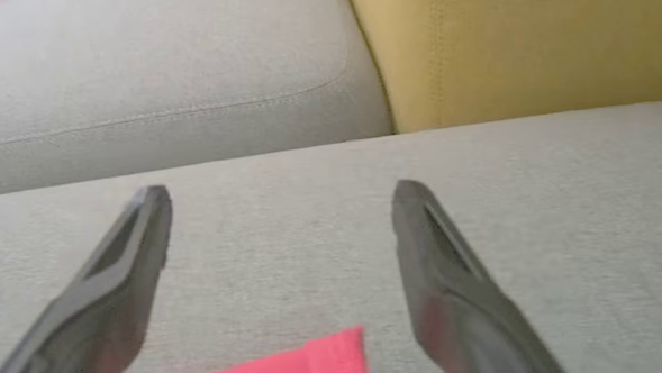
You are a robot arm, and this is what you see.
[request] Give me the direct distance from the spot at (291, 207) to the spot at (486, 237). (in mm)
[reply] Around 110 mm
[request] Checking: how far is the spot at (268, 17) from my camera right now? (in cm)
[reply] Around 63.2 cm
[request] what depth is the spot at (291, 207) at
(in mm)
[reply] Around 332 mm
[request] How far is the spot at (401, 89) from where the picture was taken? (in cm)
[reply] Around 54.5 cm
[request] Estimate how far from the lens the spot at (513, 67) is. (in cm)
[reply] Around 46.9 cm
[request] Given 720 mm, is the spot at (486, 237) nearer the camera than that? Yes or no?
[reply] Yes
